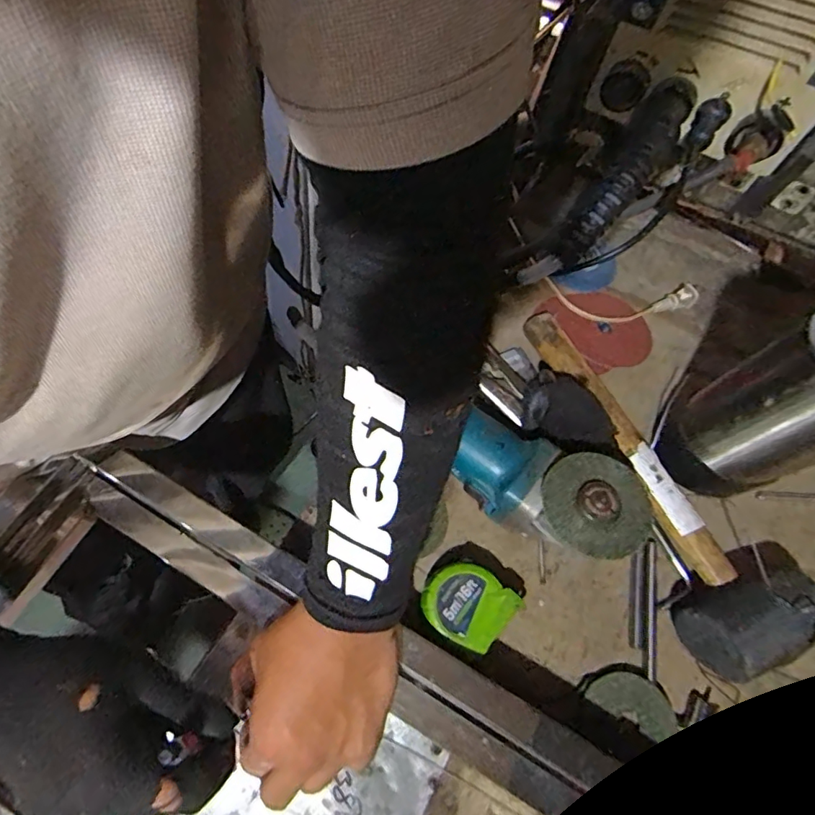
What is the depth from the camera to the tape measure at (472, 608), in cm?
41.3
